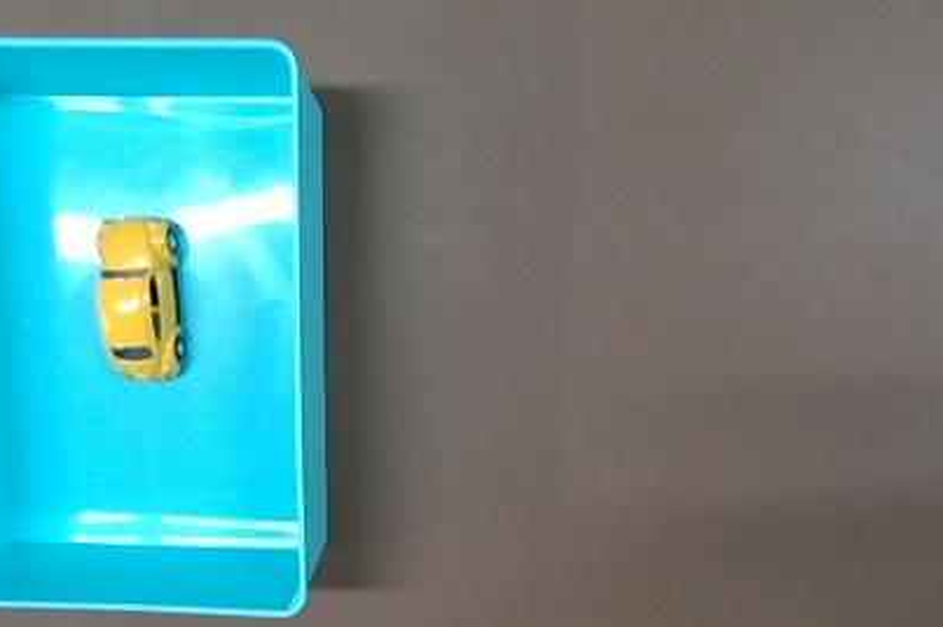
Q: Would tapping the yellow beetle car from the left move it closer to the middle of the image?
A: Yes.
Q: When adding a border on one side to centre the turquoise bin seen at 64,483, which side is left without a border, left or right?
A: Right.
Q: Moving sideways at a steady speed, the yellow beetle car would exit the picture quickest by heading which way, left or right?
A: Left.
